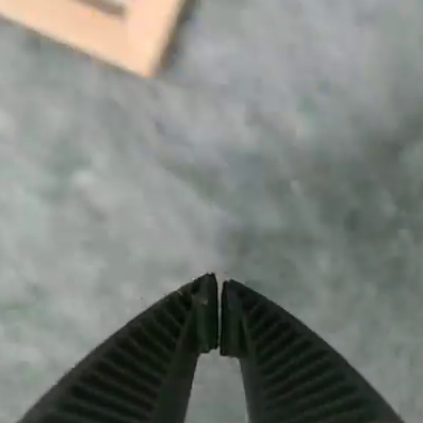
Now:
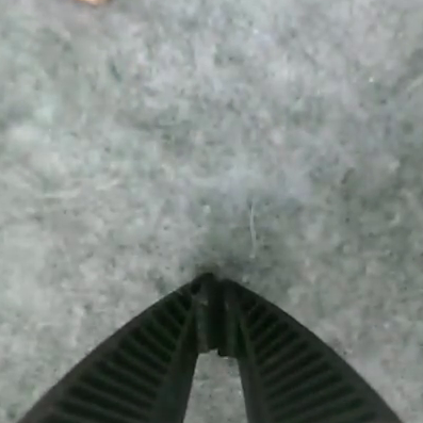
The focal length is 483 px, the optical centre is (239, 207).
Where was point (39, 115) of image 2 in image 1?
[96, 162]
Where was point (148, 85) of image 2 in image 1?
[188, 140]
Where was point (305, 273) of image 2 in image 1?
[314, 295]
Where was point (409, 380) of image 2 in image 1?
[400, 386]
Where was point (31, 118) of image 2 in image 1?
[89, 165]
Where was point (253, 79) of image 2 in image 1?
[275, 137]
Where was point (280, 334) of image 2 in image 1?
on the gripper
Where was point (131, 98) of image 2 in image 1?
[173, 150]
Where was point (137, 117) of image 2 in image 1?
[177, 166]
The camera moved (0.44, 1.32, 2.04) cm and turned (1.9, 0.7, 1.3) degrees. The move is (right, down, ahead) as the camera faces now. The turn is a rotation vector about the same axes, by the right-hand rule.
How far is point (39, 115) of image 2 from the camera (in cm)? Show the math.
Same point in image 1: (96, 162)
Lens distortion: small
Without the rotation = (96, 162) rotated by (-1.9, -0.7, -1.3) degrees = (89, 181)
Parallax in y = 181 - 115 = 66 px
Pixels from centre = 181 - 207 = -26 px
Depth = (focal length × move down - pixels from centre × move ahead) / parallax = (483 × 1.32 - (-26) × 2.04) / 66 = (637.56 - (-53.04)) / 66 = 690.6 / 66 = 10.5 cm
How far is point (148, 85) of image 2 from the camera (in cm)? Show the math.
Same point in image 1: (188, 140)
Lens distortion: small
Without the rotation = (188, 140) rotated by (-1.9, -0.7, -1.3) degrees = (181, 157)
Parallax in y = 157 - 85 = 72 px
Pixels from centre = 157 - 207 = -50 px
Depth = (focal length × move down - pixels from centre × move ahead) / parallax = (483 × 1.32 - (-50) × 2.04) / 72 = (637.56 - (-102)) / 72 = 739.56 / 72 = 10.3 cm
